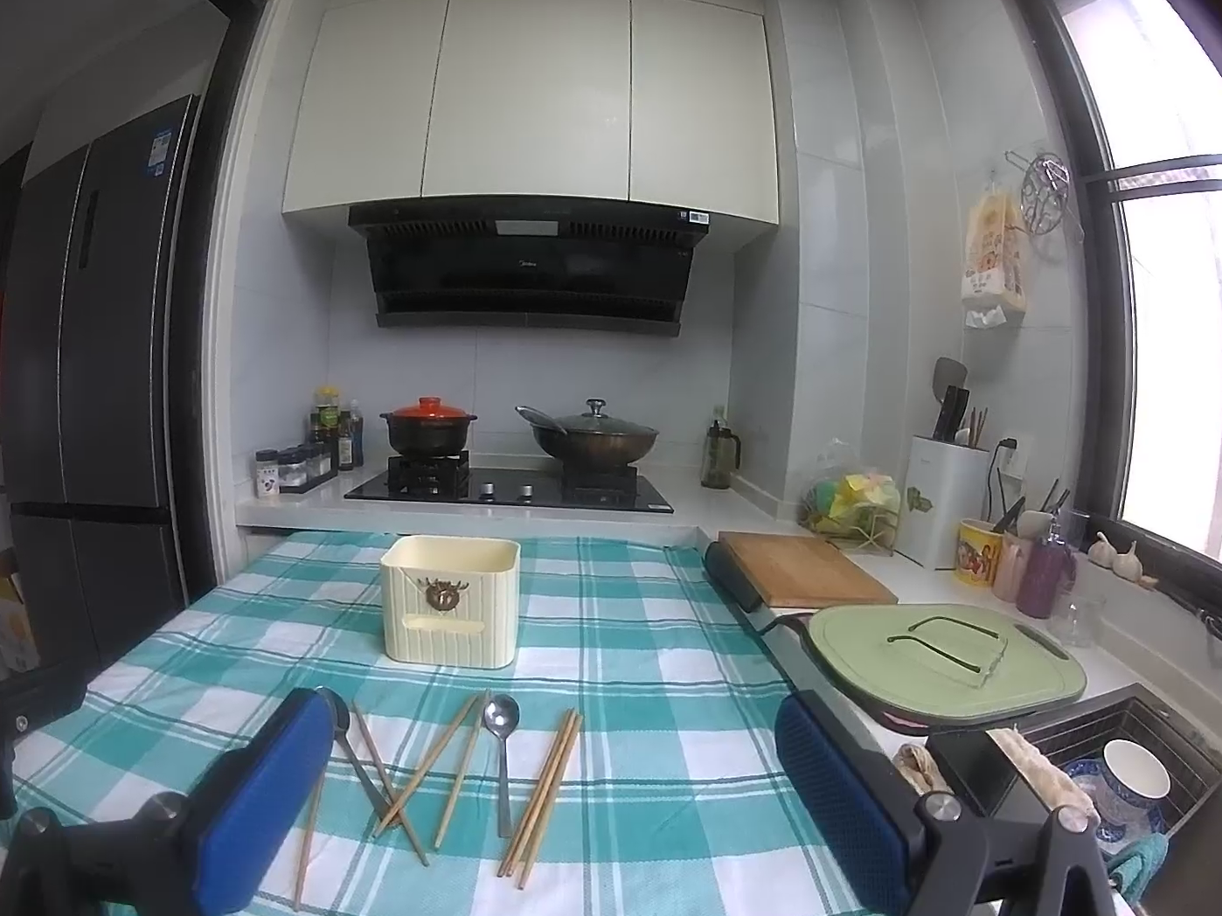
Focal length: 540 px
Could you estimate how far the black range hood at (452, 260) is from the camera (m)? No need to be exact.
1.30m.
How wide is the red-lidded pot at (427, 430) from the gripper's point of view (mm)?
201mm.
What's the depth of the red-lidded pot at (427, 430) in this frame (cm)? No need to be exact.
127cm.
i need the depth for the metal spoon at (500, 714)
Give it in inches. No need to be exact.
20in.
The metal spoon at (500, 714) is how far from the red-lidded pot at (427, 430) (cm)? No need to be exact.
91cm.
